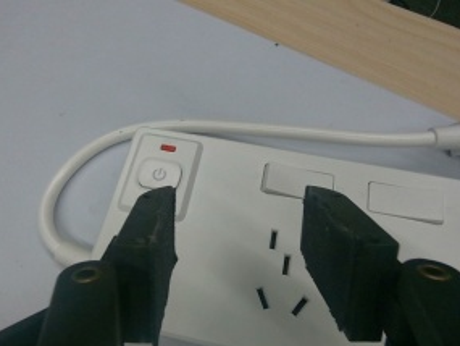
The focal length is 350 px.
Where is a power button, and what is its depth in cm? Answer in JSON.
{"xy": [158, 172], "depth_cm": 15.2}
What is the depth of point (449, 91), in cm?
22.4
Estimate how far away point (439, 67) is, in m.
0.233
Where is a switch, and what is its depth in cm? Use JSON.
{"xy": [286, 180], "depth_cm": 14.8}
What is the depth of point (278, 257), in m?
0.136
